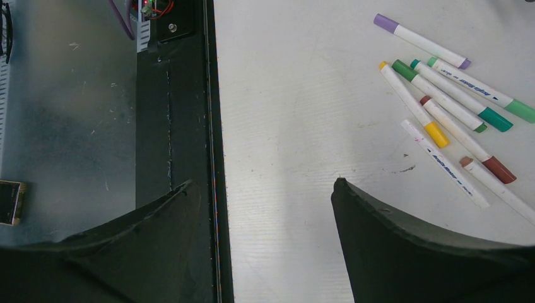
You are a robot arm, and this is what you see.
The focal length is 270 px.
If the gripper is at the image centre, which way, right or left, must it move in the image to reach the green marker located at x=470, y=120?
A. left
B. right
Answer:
B
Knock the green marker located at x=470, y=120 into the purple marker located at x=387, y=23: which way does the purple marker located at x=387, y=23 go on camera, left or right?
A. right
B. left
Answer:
B
